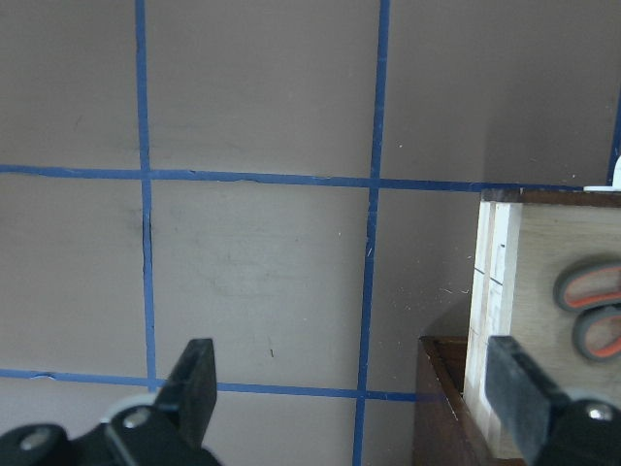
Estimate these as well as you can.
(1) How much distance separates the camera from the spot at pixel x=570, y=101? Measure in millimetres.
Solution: About 448 mm
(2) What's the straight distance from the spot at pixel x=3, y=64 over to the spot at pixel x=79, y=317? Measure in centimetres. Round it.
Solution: About 28 cm
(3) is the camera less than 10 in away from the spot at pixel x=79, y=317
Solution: No
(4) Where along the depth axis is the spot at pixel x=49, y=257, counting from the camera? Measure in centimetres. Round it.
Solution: About 50 cm
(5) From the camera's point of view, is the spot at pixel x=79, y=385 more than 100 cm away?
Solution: No
